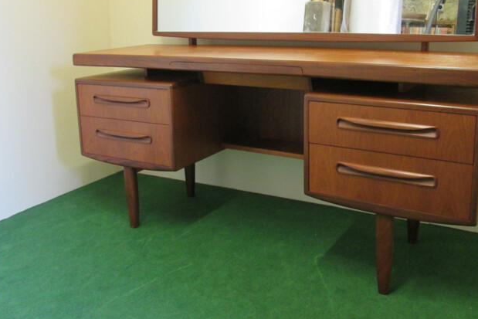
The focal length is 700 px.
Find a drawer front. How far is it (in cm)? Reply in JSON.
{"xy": [394, 130], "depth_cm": 196.5}
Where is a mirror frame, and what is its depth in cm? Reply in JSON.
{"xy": [338, 35], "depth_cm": 243.4}
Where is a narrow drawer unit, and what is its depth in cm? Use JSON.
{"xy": [403, 151], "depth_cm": 196.5}
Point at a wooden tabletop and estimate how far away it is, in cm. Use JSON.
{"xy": [308, 62], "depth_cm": 205.3}
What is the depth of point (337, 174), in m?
2.071
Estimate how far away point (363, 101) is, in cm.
199.6
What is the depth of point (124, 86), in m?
2.455
